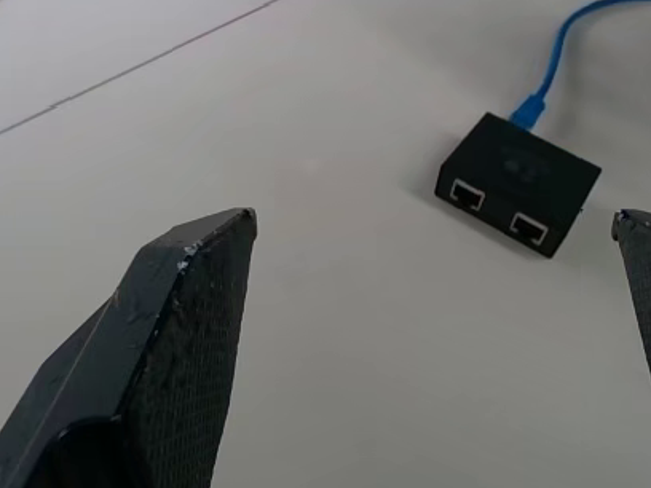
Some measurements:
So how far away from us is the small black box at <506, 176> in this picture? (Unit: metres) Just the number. 0.236
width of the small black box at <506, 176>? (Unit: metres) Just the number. 0.051
